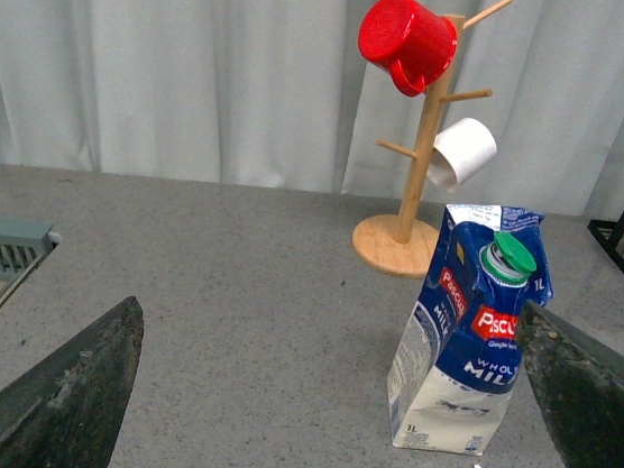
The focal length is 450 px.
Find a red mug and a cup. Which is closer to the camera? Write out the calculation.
Red mug: pixel (403, 39), depth ~ 40.2 cm
Cup: pixel (466, 146), depth ~ 52.1 cm
Compare the depths: 40.2 < 52.1
Answer: red mug
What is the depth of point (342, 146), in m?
0.691
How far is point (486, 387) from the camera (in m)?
0.289
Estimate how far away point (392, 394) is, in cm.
40.4
